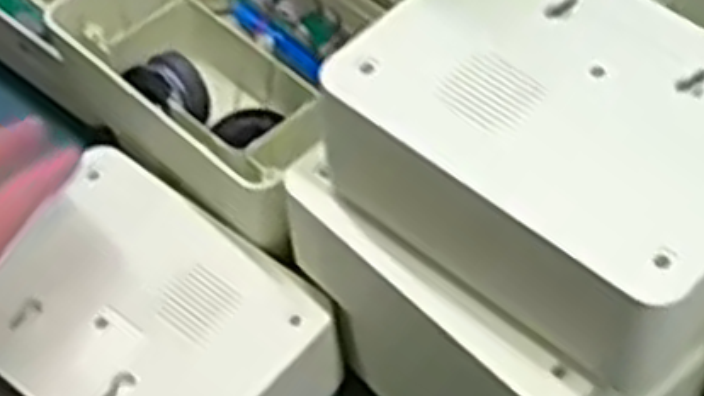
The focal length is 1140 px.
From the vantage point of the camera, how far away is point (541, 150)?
1.141ft

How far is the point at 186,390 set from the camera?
429mm

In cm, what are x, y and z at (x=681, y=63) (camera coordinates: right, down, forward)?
(10.7, -4.4, 36.5)

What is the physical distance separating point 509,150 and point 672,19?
0.080 meters

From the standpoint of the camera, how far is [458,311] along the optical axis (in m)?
0.385

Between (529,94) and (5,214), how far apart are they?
0.651 feet

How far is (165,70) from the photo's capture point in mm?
494

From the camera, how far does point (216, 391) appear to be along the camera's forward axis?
1.397 ft

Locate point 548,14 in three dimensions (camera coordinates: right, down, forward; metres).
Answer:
(0.066, -0.062, 0.383)

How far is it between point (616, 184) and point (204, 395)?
0.581 ft

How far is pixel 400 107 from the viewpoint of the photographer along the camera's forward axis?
0.361 m

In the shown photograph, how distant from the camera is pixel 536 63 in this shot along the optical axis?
369mm

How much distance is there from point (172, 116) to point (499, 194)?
18.2 cm

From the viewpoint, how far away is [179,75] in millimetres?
496

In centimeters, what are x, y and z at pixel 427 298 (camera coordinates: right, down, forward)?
(2.6, 3.5, 39.2)

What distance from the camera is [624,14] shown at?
1.249ft

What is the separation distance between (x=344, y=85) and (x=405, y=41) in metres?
0.027
